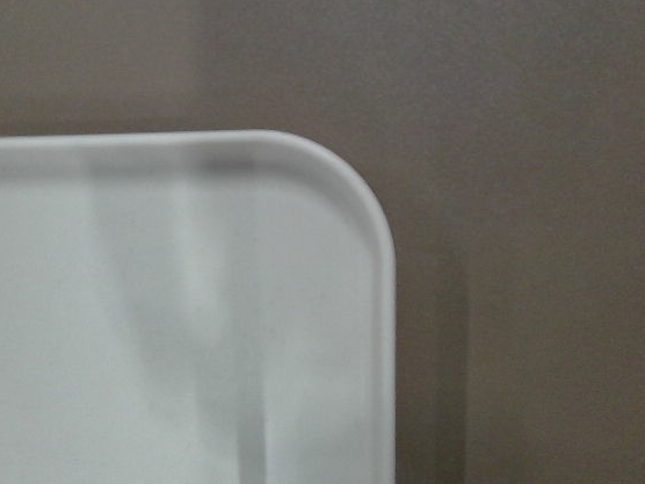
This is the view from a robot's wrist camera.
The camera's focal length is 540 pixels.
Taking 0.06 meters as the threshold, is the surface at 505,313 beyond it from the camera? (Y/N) Y
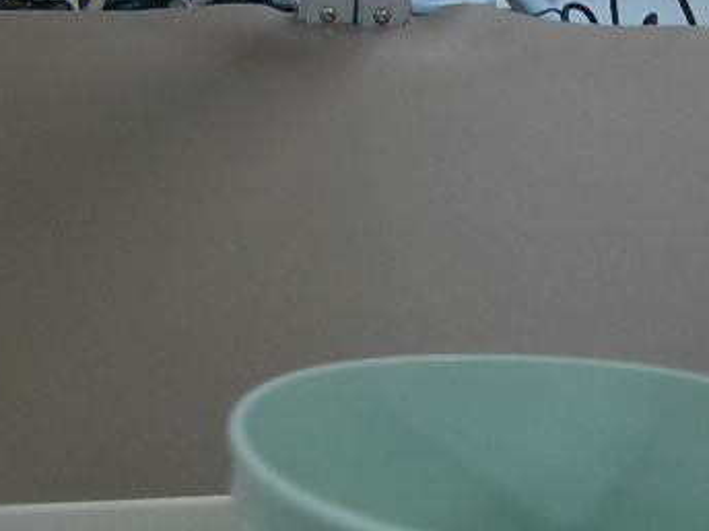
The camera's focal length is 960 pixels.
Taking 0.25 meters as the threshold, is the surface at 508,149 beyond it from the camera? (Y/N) Y
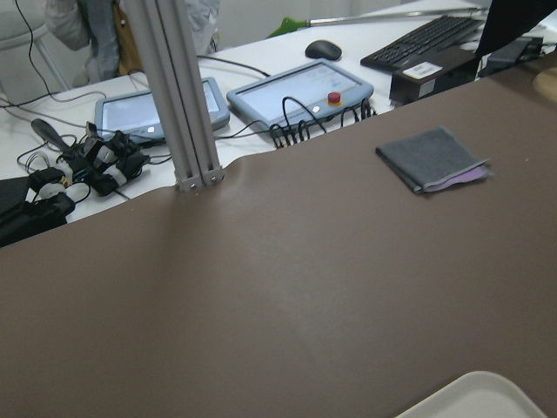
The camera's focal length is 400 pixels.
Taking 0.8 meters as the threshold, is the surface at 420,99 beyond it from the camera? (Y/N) N
